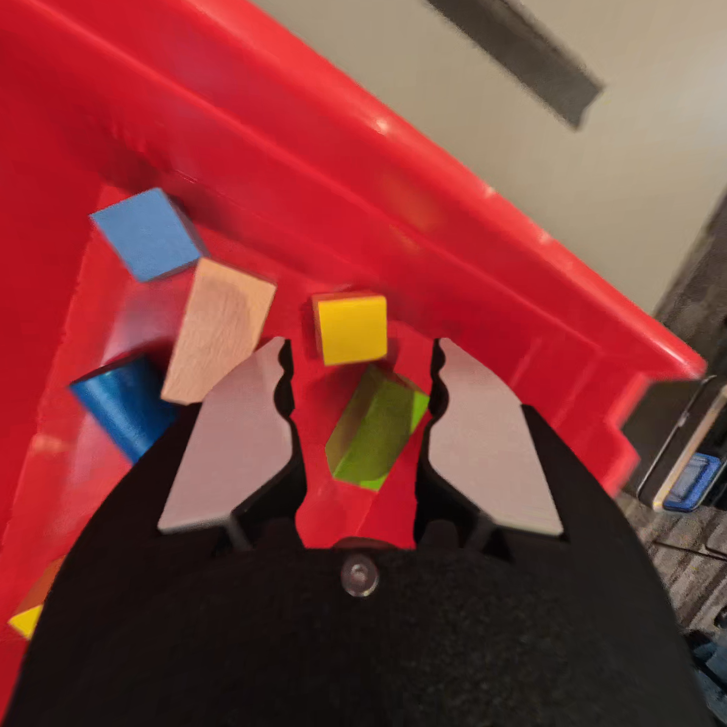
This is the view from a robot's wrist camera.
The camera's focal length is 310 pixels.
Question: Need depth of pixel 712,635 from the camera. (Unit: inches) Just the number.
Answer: 90.9

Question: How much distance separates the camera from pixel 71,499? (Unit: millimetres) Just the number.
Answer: 156

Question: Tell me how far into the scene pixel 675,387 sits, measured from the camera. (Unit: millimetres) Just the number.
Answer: 894

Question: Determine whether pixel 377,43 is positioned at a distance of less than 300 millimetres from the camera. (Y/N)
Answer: Y

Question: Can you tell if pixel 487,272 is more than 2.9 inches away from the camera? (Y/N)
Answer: Y

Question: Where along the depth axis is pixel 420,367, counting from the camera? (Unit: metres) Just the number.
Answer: 0.187

